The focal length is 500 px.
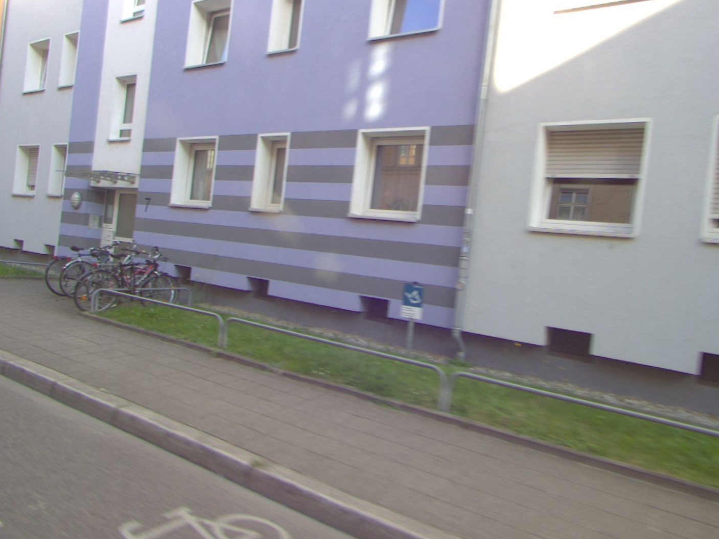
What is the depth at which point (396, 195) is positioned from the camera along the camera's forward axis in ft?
27.2

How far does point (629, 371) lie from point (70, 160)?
13216 mm

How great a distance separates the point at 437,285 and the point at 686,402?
3330 millimetres

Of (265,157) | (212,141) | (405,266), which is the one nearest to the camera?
(405,266)

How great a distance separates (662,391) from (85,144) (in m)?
13.1

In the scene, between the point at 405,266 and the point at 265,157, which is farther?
the point at 265,157

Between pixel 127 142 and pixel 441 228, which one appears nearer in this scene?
pixel 441 228

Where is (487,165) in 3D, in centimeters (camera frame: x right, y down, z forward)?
(177, -138, 685)

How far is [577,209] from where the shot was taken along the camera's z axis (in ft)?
26.9

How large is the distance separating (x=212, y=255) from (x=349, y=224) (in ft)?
10.5

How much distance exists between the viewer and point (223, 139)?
988cm

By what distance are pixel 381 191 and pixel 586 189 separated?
134 inches

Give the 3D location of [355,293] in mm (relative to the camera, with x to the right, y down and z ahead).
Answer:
(-47, 363, 7946)

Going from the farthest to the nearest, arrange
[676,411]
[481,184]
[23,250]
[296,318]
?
[23,250], [296,318], [481,184], [676,411]

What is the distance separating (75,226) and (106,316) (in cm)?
607

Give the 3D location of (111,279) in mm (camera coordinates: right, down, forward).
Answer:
(-4021, 156, 8410)

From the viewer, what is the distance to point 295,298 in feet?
28.5

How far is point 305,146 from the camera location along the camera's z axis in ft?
28.4

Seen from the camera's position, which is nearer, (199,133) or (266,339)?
(266,339)

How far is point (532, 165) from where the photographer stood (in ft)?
21.3

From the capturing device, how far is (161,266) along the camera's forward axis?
10749 millimetres

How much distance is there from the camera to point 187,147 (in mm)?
10862

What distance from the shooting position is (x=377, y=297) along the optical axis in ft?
25.4
